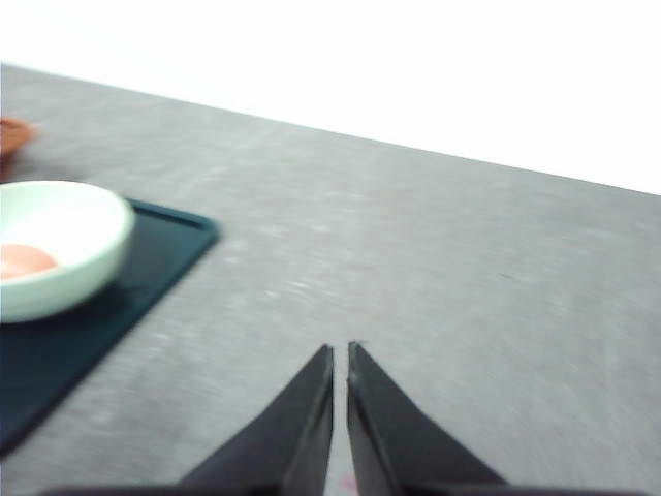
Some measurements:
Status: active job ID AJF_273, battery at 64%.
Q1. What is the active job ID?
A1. The active job ID is AJF_273.

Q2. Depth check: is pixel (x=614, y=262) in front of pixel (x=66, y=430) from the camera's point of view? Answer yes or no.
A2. no

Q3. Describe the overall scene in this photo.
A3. A mottled grey surface fills most of the view, with a plain white background behind it. On the left, a pale bowl holding something pinkish-orange sits on a dark tray, and part of an orange-brown object shows at the edge. Dark gripper fingers reach in from the bottom.

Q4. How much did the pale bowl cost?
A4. The photo can't tell me what the bowl cost.

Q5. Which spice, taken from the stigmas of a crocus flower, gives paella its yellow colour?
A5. Saffron

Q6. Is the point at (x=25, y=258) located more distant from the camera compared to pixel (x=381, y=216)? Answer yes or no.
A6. no

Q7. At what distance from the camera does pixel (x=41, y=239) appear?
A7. 365mm

